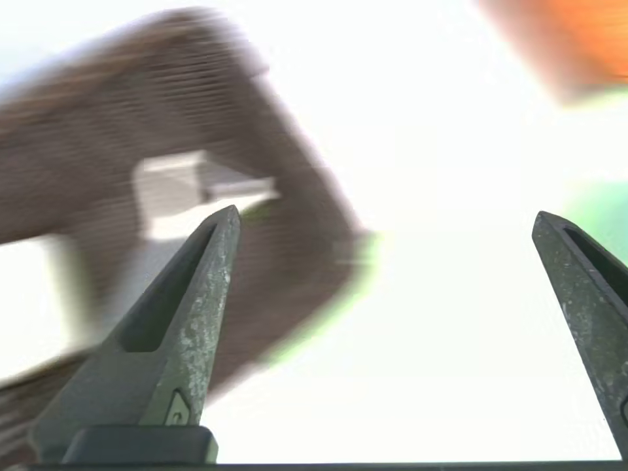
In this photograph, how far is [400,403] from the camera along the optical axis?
0.977 ft

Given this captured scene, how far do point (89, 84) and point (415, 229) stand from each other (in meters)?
0.248

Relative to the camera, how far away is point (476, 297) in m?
0.311

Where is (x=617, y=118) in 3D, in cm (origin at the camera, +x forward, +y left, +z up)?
(33.8, -26.2, 10.1)

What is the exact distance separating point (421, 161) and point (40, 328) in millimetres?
300

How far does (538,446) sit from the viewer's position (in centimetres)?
28.5

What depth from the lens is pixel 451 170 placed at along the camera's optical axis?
0.337 m

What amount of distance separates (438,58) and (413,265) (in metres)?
0.186

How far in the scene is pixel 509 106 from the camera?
1.139 feet

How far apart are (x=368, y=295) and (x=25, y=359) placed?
0.746ft

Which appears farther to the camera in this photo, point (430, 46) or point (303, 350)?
point (430, 46)

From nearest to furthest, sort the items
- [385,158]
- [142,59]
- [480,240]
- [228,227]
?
[228,227] < [142,59] < [480,240] < [385,158]

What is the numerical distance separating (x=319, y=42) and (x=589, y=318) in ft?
1.128

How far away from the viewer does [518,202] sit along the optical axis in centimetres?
32.6

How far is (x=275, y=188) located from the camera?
333mm

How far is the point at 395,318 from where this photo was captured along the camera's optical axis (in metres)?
0.312

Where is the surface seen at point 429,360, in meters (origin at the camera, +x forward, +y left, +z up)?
(0.303, -0.085, -0.092)

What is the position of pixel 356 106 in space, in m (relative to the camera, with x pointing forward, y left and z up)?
(0.355, -0.037, 0.109)

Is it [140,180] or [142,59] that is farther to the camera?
[140,180]

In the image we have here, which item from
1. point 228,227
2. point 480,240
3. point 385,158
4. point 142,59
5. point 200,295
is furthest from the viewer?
point 385,158

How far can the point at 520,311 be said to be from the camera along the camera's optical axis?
307 millimetres

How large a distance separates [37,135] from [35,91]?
27 mm

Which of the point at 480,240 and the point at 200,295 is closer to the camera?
the point at 200,295
